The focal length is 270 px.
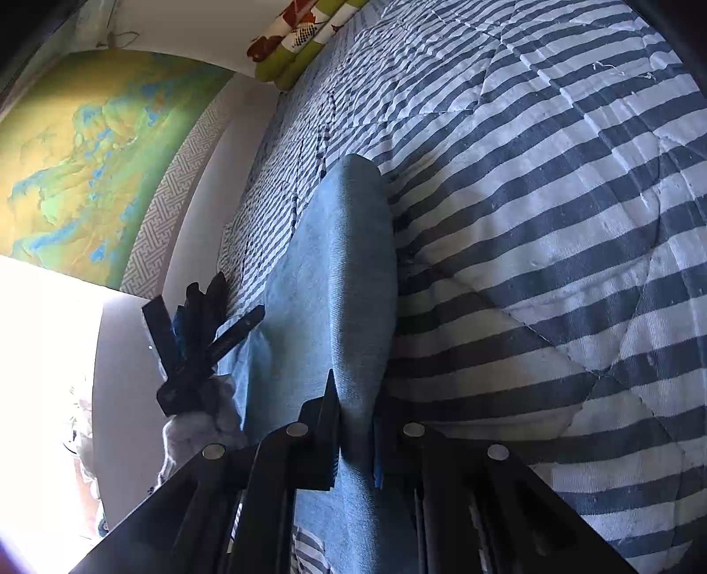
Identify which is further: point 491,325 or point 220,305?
point 220,305

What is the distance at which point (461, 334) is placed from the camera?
10.7cm

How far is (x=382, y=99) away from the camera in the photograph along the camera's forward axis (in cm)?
20.4

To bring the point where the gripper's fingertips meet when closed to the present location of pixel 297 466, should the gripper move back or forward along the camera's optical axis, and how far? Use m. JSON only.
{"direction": "back", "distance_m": 0.061}

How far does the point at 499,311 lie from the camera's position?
0.10 metres

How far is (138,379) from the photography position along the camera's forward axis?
605mm

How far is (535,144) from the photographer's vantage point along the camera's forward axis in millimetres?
84

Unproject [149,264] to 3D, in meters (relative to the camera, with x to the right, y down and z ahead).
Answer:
(-0.661, -0.129, 0.679)

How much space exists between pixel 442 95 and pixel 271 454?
21.5cm

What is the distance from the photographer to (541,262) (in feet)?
0.27

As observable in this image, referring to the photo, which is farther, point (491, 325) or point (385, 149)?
point (385, 149)

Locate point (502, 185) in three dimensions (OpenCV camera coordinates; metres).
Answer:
(0.065, -0.053, 0.099)

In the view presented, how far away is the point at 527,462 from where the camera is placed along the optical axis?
0.228 feet

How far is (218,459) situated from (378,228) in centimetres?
12.1

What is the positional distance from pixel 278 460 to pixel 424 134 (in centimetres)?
18.6

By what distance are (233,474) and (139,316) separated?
859 millimetres

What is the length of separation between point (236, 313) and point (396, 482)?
51.2cm

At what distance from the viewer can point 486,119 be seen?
107mm

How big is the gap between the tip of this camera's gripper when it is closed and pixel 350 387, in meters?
0.03

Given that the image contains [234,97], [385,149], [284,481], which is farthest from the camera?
[234,97]

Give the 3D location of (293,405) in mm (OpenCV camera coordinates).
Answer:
(-44, 73, 183)

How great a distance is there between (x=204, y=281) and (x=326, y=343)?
0.81 m

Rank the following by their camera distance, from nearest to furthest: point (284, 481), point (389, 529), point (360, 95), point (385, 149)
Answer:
1. point (284, 481)
2. point (389, 529)
3. point (385, 149)
4. point (360, 95)

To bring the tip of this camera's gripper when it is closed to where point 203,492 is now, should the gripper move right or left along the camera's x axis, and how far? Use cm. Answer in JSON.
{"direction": "left", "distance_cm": 3.9}

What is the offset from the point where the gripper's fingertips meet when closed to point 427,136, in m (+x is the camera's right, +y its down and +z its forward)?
(0.045, -0.144, 0.015)

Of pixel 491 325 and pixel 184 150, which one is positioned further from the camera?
pixel 184 150

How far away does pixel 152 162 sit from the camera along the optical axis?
69.6cm
